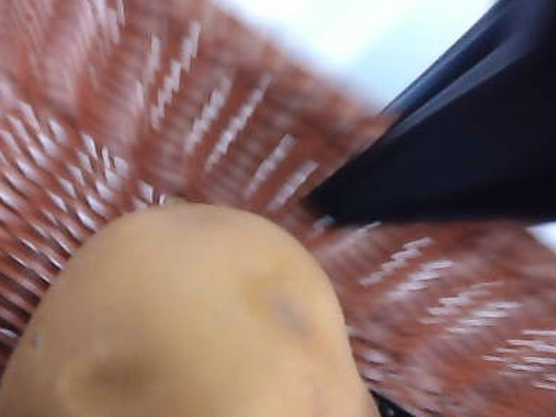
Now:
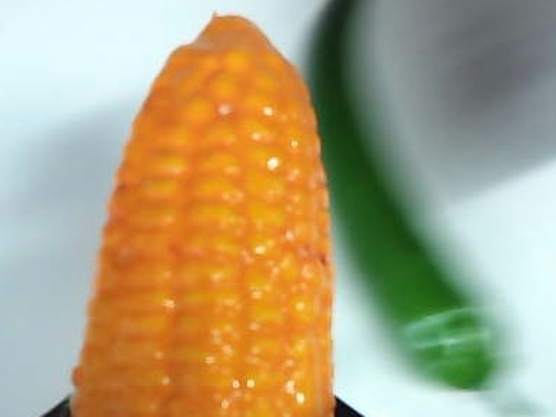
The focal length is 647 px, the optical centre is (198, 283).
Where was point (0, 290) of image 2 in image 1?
out of view
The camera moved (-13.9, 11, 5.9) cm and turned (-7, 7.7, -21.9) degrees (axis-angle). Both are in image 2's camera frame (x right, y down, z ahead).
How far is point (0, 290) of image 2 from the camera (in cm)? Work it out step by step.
Same point in image 1: out of view, so can't triangulate
Depth by eye ~ 21.5 cm
